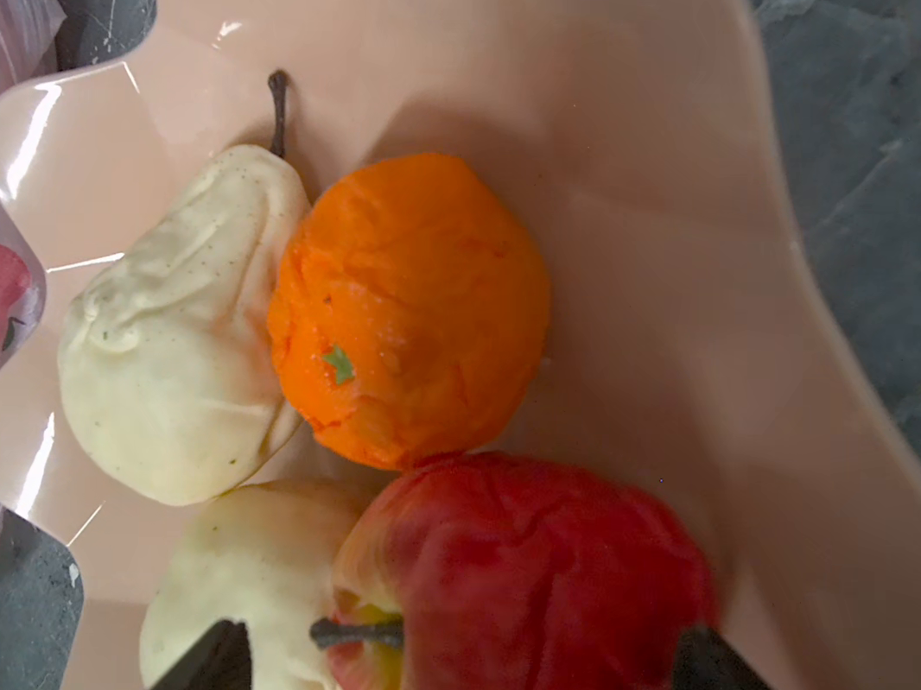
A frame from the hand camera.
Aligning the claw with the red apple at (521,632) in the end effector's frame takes 0.4 inches to the right and 0.2 inches up.
